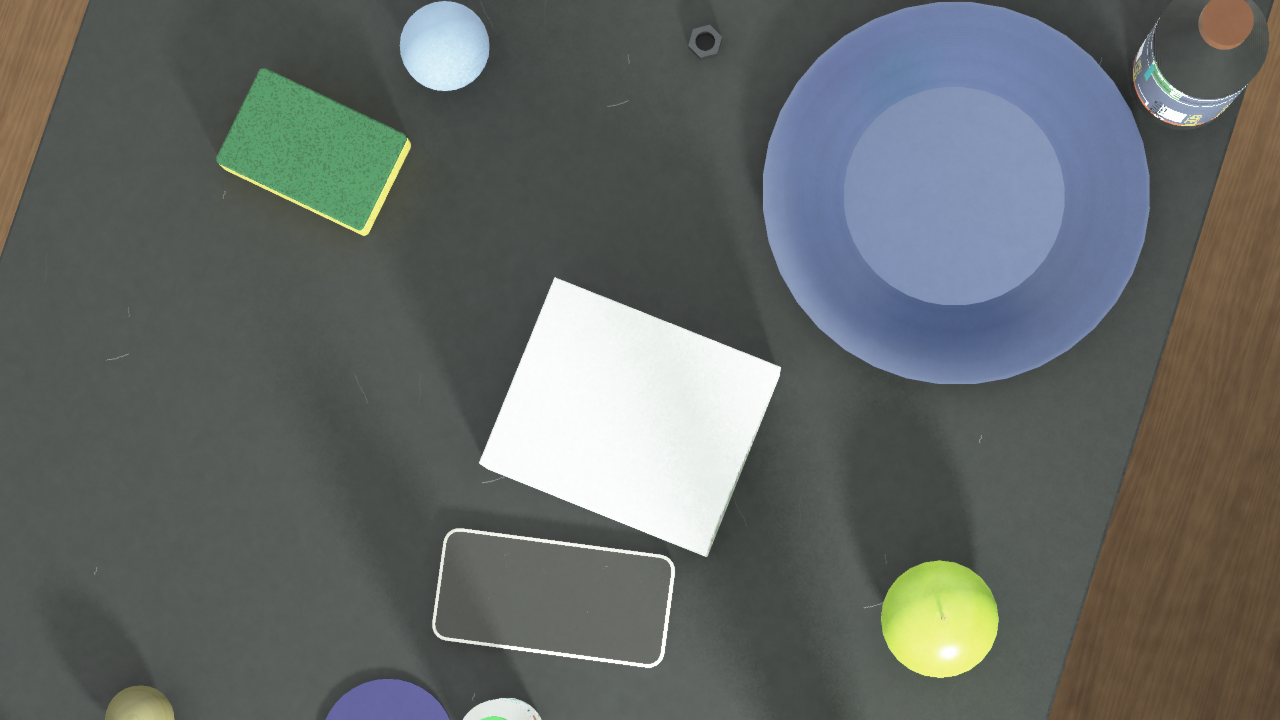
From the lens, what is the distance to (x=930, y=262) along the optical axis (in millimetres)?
1953

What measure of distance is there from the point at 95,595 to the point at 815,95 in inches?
21.92

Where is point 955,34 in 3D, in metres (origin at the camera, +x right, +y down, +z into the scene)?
(0.200, -0.207, 1.955)

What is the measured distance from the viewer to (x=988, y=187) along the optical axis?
1956 mm

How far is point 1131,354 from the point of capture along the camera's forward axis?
1947mm

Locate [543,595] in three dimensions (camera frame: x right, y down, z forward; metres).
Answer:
(-0.061, 0.148, 1.937)

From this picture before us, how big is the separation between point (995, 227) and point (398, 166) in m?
0.382

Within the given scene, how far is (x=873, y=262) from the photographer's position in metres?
1.954

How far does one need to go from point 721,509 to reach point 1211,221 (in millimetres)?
1002

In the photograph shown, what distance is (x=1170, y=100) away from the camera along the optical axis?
188.5 cm

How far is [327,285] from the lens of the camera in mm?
1968

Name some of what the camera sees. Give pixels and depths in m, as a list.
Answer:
- plate (956,193): 1.956 m
- ball (444,46): 1.923 m

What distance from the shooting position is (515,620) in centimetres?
193.6

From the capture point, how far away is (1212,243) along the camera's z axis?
274.2 centimetres

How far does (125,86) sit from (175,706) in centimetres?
39.9
